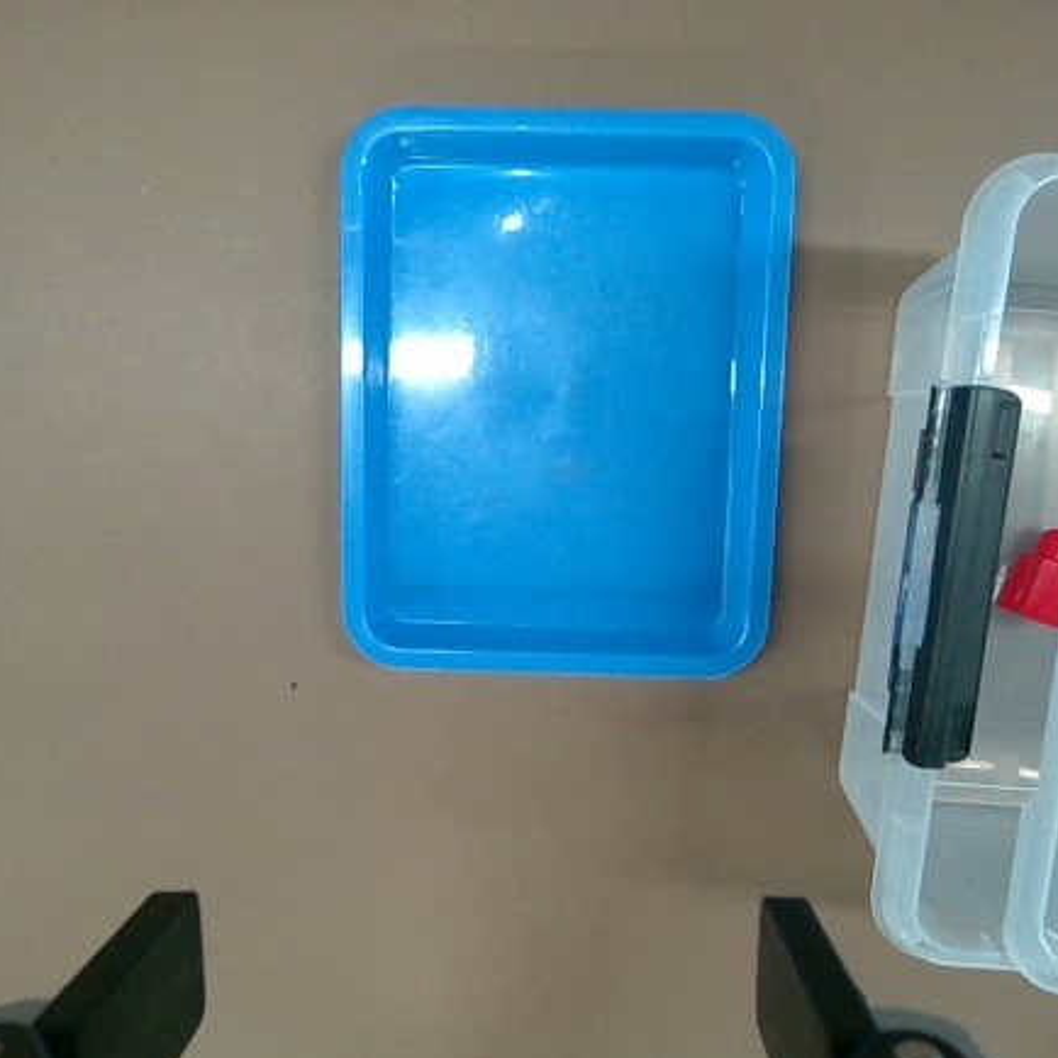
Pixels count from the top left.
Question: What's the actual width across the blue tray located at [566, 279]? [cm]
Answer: 27 cm

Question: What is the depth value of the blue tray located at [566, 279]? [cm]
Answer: 58 cm

